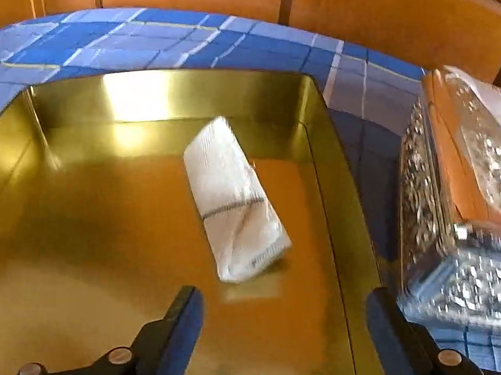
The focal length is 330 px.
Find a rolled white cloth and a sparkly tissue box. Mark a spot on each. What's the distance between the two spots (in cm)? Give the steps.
Rolled white cloth: pixel (236, 202), depth ≈ 19.6 cm
Sparkly tissue box: pixel (498, 207), depth ≈ 12.1 cm
Gap in the image plane ≈ 12.3 cm
Depth gap = 19.6 − 12.1 = 7.5 cm
Total distance = √(gap in the image plane² + depth gap²) = √(12.3² + 7.5²) = 14.4 cm
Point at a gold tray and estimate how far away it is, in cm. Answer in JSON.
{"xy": [342, 175], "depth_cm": 19.2}
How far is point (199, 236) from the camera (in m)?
0.205
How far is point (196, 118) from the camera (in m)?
0.276
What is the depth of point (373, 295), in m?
0.105
